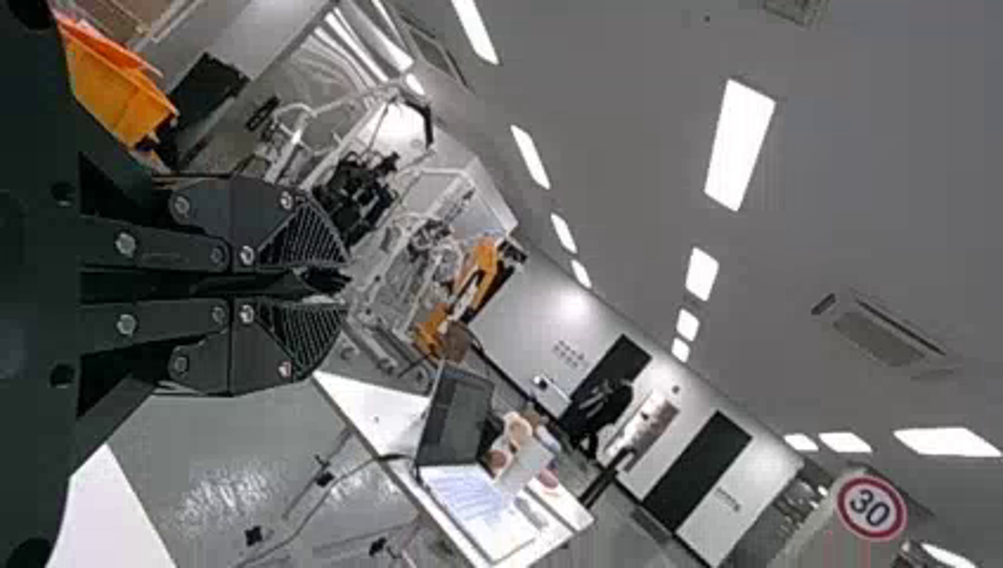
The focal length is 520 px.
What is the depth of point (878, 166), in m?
2.414
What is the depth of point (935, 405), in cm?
391.8
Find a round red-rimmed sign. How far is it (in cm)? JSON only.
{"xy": [869, 500], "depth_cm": 385.0}
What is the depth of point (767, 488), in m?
8.156
